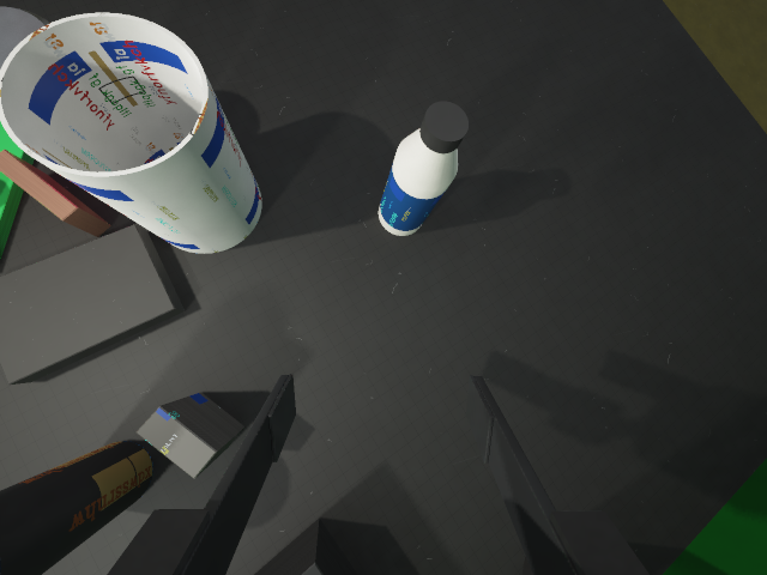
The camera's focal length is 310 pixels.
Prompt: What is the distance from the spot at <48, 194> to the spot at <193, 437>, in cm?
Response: 23.6

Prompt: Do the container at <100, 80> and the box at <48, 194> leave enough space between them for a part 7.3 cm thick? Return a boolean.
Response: false

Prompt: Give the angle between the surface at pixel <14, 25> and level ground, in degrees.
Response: 0

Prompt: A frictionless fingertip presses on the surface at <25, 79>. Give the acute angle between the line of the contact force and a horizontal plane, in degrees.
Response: 0

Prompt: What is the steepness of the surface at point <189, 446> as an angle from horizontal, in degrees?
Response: 0

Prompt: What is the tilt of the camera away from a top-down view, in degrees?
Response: 14

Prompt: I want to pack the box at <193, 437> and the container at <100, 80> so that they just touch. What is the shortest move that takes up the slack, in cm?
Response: 13.1

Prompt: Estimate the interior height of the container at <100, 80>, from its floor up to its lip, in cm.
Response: 13.8

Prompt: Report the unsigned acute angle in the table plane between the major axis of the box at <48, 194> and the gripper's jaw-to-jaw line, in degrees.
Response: 37

